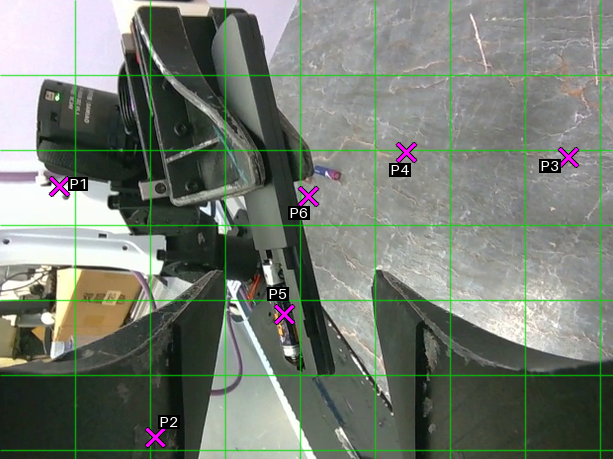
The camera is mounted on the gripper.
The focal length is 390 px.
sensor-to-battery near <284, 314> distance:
0.17 m.
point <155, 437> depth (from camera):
0.08 m.
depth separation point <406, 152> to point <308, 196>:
0.11 m.
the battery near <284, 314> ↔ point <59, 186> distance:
0.26 m.
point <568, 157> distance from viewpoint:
0.28 m.
